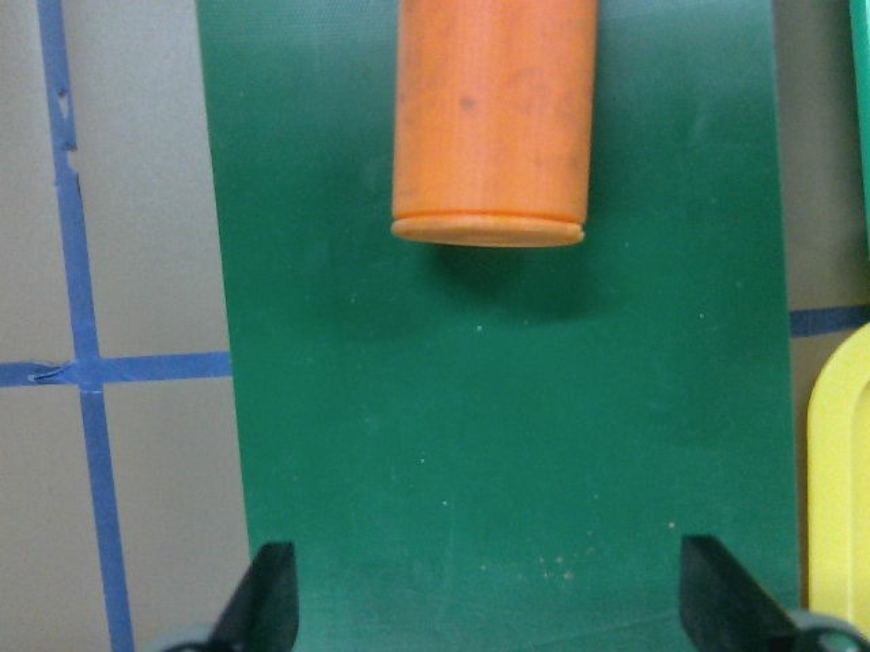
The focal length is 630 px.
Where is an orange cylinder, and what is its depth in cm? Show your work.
Position in the image: (496, 74)
Opposite edges: (395, 116), (591, 125)
Span in pixels = √((591 - 395)² + (125 - 116)²) = 196 px
Physical span ≈ 4.5 cm
Depth = focal length × physical span / span in pixels = 630 × 4.5 / 196 = 14.5 cm
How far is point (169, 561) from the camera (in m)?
0.26
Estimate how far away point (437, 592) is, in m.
0.17
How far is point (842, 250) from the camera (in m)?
0.22
